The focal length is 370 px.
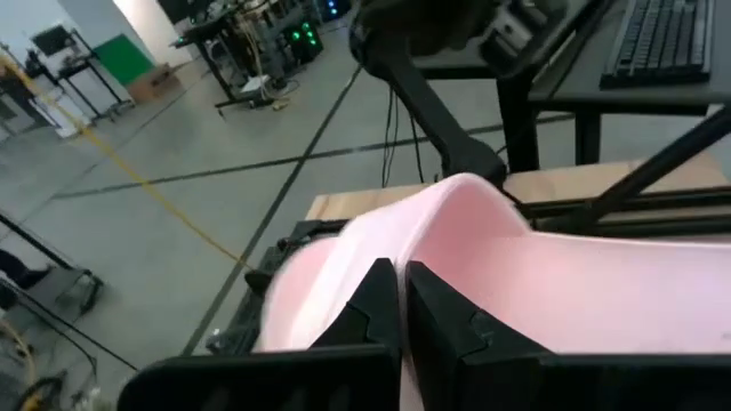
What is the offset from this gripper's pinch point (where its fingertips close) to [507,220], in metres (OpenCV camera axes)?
(0.051, -0.014, 0.051)

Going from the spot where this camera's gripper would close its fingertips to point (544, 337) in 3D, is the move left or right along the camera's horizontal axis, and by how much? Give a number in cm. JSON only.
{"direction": "right", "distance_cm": 6.0}

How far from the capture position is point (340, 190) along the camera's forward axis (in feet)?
7.774

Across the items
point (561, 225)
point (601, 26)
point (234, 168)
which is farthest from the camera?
point (234, 168)

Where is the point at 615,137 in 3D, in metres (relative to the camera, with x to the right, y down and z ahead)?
(1.300, -0.377, 1.930)

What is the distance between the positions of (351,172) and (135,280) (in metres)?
1.532

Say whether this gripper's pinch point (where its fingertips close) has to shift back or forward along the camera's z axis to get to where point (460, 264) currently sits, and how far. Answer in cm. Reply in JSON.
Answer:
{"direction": "forward", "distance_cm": 3.8}

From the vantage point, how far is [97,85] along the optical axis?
5018mm

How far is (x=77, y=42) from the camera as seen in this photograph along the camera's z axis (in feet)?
15.562

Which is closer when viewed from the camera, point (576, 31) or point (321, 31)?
point (576, 31)

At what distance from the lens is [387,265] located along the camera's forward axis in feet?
0.328

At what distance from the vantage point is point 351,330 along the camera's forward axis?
0.065 meters

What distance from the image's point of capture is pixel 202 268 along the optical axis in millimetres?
2181

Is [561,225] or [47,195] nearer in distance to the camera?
[561,225]

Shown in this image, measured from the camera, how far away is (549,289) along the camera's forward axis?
15.7cm

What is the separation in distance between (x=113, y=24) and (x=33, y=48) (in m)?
0.960

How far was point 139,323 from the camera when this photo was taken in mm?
1996

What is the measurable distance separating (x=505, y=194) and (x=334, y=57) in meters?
4.212

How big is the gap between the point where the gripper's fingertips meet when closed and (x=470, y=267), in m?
0.052

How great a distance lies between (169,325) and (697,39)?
2265mm

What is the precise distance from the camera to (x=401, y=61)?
1.818 ft

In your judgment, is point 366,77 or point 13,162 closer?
point 366,77

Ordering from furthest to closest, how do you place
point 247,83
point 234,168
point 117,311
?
point 247,83
point 234,168
point 117,311

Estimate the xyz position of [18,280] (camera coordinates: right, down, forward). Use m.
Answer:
(-2.393, 0.489, 2.504)

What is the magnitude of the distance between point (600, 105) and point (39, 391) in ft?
8.714

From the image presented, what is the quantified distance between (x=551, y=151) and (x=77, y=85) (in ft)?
19.289

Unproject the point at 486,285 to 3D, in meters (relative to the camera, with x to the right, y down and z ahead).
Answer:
(0.049, 0.032, 0.153)
